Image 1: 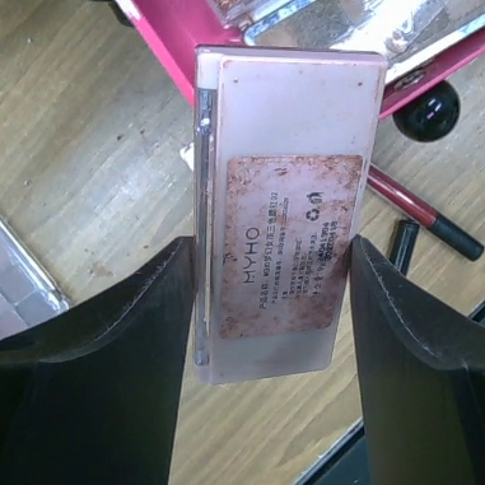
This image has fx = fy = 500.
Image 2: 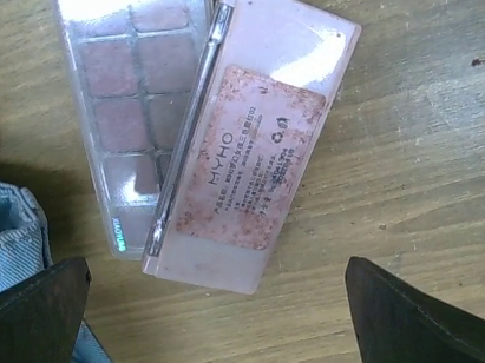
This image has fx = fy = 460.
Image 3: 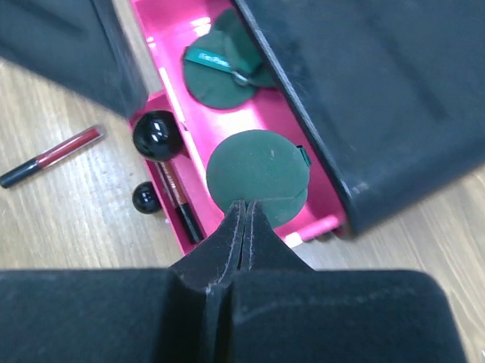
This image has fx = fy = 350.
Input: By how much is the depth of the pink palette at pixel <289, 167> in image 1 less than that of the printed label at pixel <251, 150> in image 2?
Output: 29 mm
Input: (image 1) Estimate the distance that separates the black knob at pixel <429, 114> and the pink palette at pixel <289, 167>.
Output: around 116 mm
